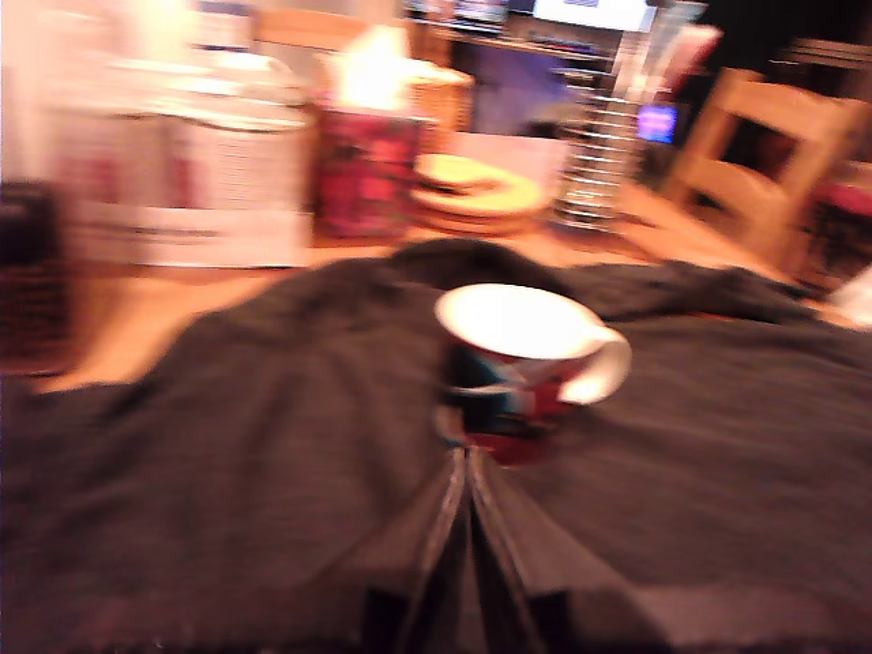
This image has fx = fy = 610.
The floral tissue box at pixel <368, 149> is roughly 0.100 m across.
